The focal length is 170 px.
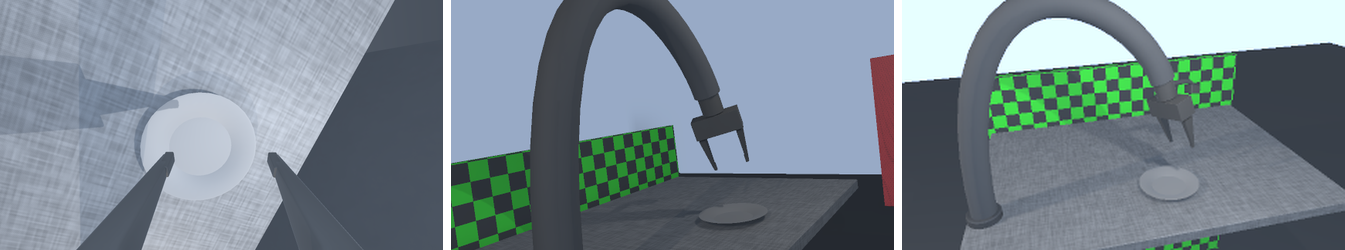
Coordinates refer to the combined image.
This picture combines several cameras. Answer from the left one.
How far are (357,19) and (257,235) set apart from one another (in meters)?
0.419

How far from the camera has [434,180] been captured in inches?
14.77

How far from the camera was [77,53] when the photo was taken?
0.689 feet

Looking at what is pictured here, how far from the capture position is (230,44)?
24.1 cm

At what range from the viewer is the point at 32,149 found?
0.225 m

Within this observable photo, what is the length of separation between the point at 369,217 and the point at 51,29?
0.742 m

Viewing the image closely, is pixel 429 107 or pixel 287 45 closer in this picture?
pixel 287 45

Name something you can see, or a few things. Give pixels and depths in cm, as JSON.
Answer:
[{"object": "plate", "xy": [200, 145], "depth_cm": 26.4}]

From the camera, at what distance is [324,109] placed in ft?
0.970

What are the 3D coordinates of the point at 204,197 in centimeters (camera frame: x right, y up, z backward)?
(-2.8, -11.8, -27.3)

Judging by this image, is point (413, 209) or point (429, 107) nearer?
point (413, 209)

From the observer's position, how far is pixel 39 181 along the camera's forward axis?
0.774 ft

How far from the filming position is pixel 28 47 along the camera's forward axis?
0.200 m

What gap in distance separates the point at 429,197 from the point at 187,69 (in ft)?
1.886

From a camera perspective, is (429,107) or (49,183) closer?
(49,183)

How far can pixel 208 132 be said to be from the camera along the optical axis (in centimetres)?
26.1

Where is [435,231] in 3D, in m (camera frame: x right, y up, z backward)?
(0.440, -0.219, -0.348)

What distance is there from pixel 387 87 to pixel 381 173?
0.279 metres
